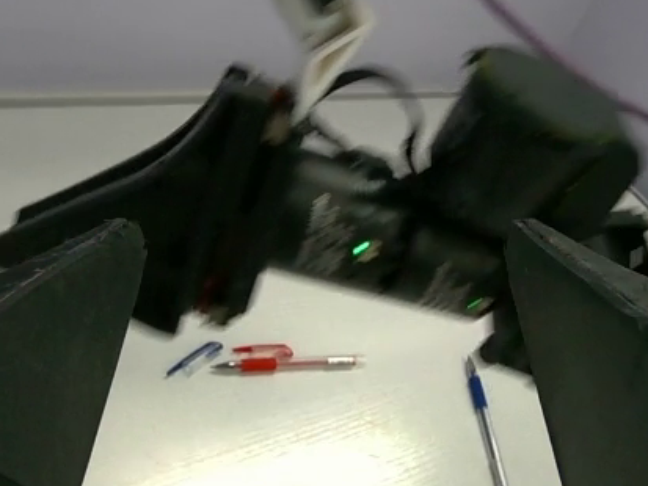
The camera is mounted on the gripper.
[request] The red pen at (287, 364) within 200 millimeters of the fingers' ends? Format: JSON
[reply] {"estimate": false}
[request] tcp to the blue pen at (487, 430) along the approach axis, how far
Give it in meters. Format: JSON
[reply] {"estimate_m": 0.070}
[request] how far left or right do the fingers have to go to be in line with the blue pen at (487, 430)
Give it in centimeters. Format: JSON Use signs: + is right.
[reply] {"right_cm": 12.7}
